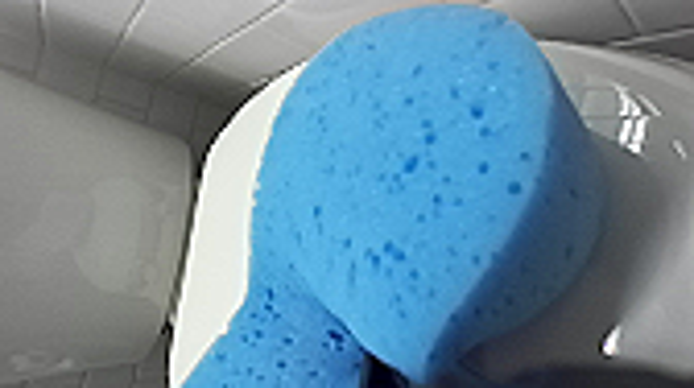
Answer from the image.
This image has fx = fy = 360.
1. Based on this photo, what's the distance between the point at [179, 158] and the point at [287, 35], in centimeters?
25.7 cm
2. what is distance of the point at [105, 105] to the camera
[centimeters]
58.2 cm
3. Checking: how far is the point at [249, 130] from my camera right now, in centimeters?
35.1 cm
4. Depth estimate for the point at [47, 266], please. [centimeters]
39.5 cm
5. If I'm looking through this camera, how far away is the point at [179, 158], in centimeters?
50.2 cm
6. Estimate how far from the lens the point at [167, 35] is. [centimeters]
40.0 cm
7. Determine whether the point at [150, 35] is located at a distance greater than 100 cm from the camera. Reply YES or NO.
NO
